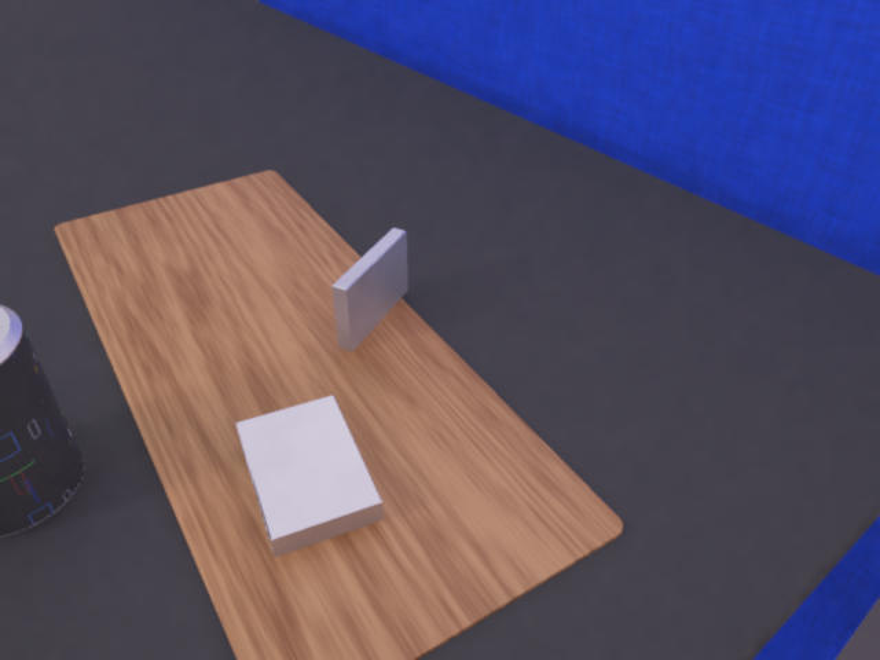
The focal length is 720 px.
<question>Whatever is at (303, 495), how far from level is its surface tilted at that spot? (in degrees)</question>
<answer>0°</answer>
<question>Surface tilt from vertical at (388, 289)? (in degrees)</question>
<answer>0°</answer>
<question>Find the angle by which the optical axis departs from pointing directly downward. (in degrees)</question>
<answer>51°</answer>
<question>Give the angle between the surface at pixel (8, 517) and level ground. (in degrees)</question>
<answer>90°</answer>
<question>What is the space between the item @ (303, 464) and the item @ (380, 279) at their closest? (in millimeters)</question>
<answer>59 mm</answer>
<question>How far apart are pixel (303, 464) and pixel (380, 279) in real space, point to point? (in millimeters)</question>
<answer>157 mm</answer>
